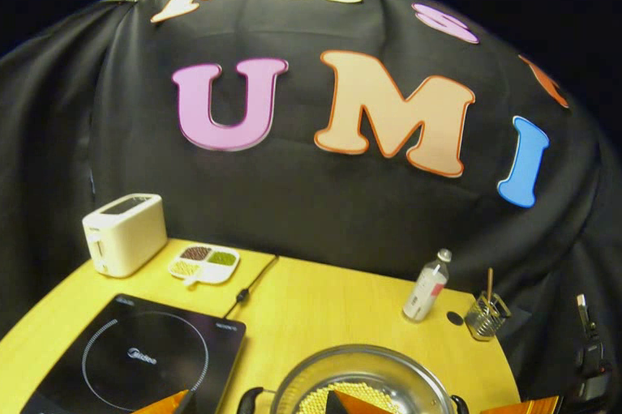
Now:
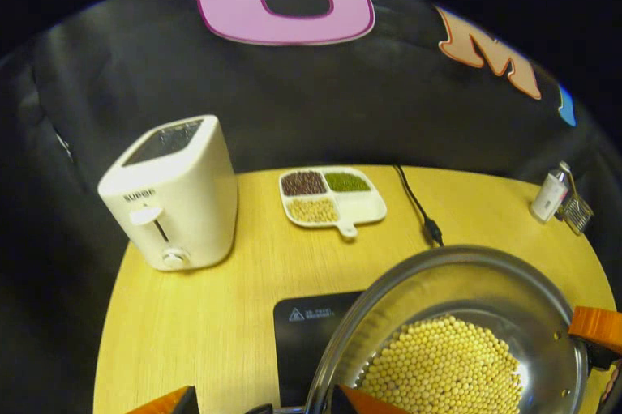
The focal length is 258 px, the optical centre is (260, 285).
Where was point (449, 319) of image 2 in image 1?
[362, 383]
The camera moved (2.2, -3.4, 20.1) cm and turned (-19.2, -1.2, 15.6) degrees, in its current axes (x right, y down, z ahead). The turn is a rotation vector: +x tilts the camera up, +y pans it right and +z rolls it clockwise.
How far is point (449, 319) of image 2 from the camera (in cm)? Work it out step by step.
Same point in image 1: (362, 383)
Lens distortion: too large to triangulate
Depth: about 19.0 cm
